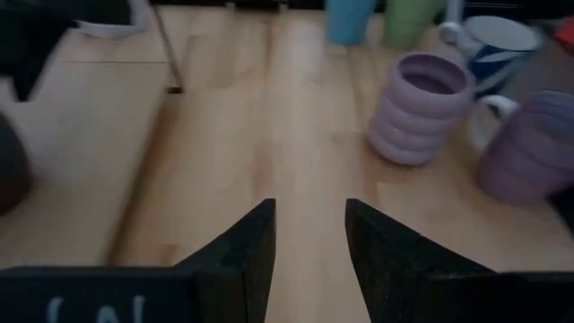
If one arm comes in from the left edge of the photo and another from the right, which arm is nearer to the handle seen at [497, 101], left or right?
right
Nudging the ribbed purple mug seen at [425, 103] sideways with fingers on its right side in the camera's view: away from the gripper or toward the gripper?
toward the gripper
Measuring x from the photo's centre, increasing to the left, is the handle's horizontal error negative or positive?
negative
